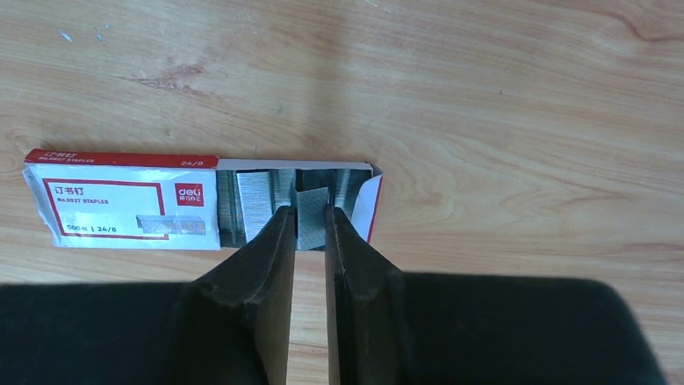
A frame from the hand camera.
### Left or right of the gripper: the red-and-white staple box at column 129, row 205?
It's left for the red-and-white staple box at column 129, row 205.

